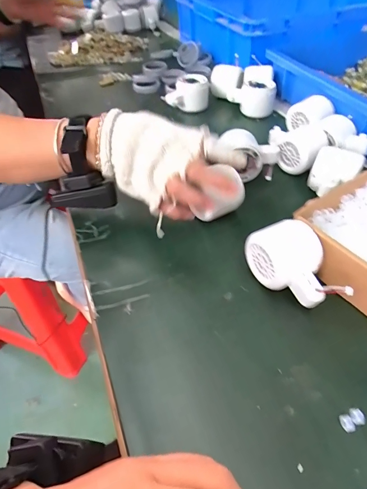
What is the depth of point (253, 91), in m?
0.593
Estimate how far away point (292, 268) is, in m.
0.289
